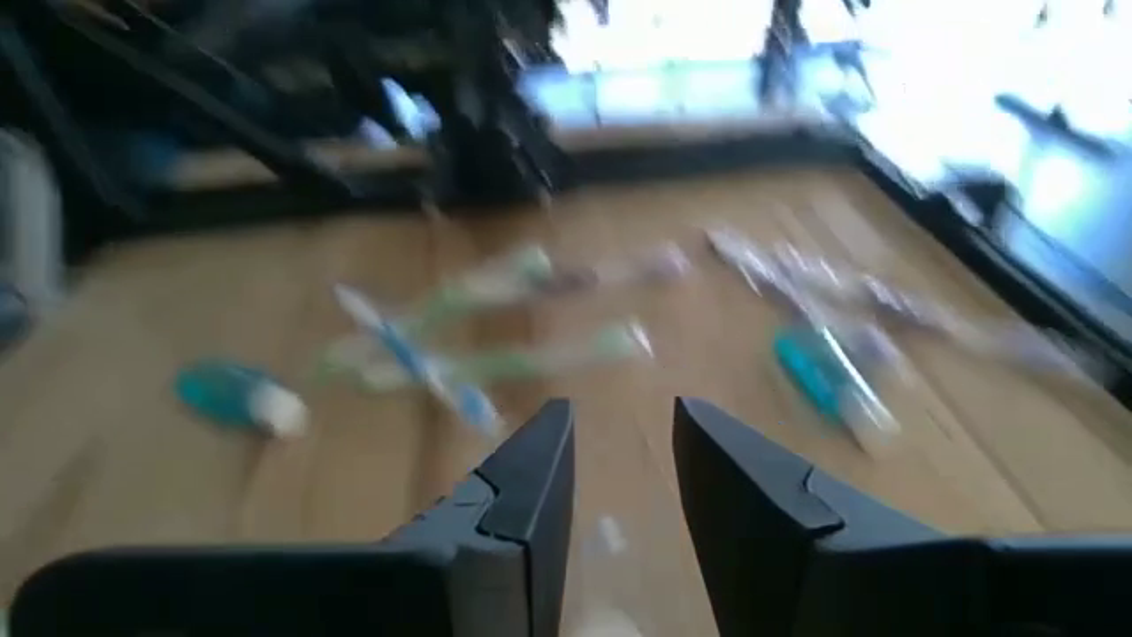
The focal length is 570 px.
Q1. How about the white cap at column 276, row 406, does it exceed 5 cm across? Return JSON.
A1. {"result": false}

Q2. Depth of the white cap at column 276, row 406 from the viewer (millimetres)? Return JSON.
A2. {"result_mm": 336}

